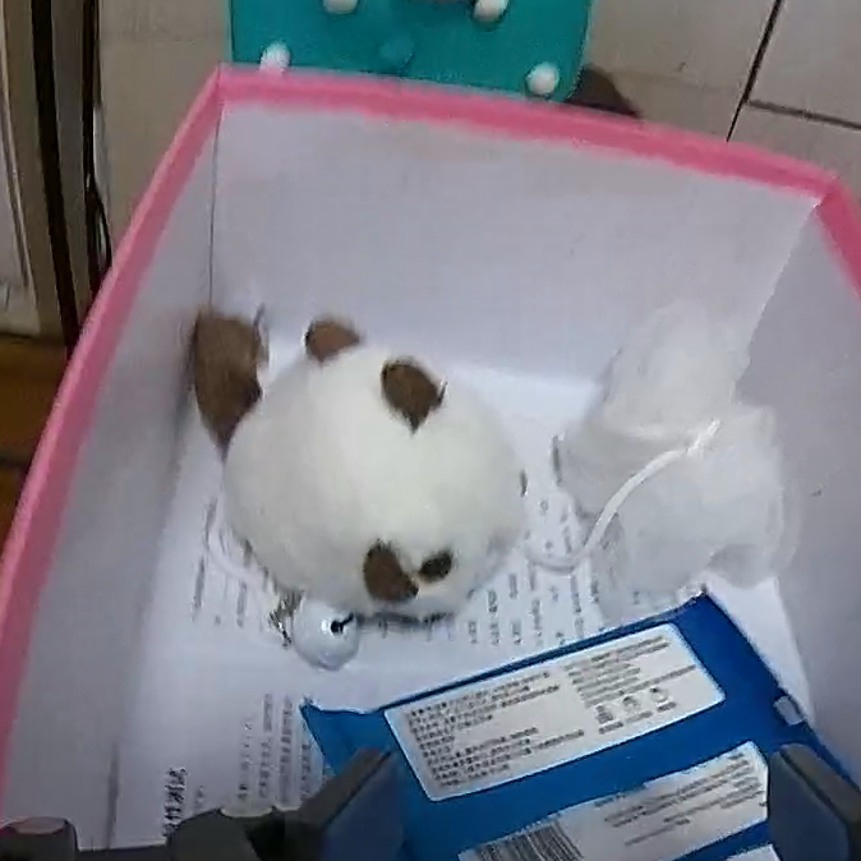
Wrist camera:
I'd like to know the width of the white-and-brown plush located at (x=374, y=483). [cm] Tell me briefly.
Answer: roughly 8.1 centimeters
